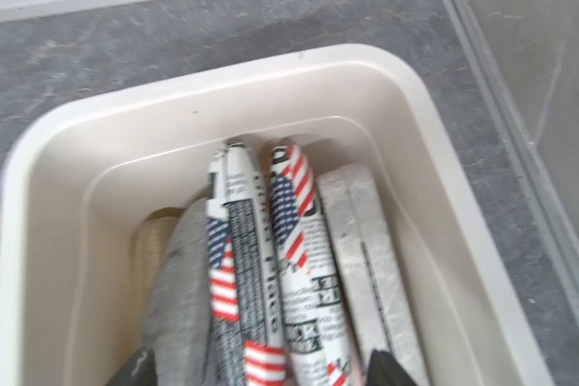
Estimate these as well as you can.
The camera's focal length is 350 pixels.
Input: In the gripper's own frame, what is the left/right and up/down move toward the cream tub seen at <38, 156> (cm)?
Output: left by 12.0, up by 1.1
